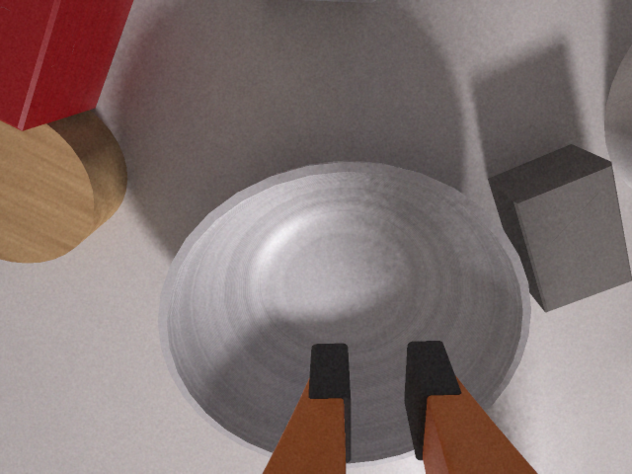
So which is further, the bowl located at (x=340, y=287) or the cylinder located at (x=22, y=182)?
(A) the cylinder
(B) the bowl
(B)
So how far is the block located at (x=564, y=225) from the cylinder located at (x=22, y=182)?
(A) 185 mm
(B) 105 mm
(A)
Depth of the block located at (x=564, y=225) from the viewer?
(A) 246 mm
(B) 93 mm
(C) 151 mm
(C)
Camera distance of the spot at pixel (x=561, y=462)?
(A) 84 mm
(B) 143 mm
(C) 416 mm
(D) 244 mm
(D)
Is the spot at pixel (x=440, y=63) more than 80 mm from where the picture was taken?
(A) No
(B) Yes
(B)
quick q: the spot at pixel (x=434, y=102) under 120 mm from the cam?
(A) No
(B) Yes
(A)
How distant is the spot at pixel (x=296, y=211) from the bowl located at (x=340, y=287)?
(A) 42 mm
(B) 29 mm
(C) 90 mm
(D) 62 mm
(A)
